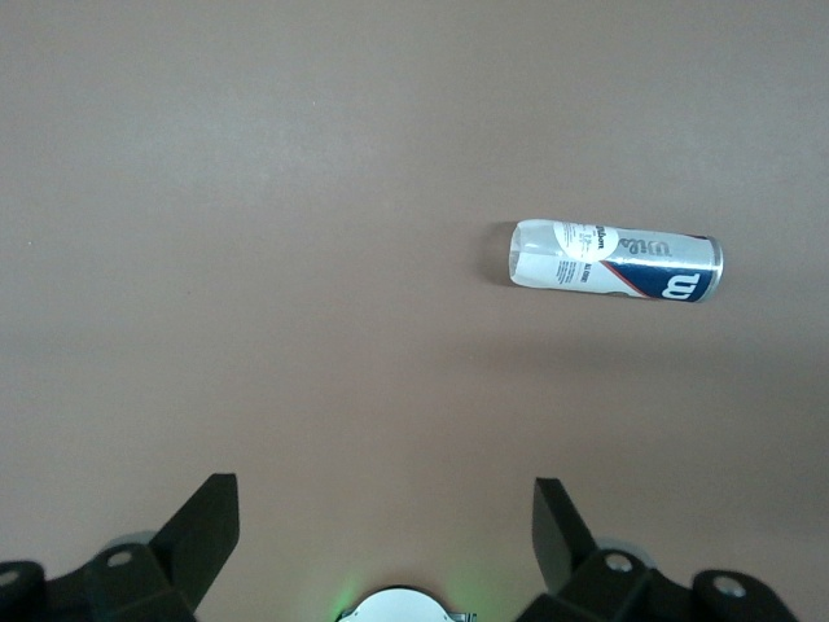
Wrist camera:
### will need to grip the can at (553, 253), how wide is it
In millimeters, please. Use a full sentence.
Width-wise, the can at (553, 253) comes in at 72 mm.

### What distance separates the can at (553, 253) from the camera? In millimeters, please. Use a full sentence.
The distance between the lens and the can at (553, 253) is 526 mm.

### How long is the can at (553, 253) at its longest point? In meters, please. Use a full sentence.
From one end to the other, the can at (553, 253) is roughly 0.222 m.

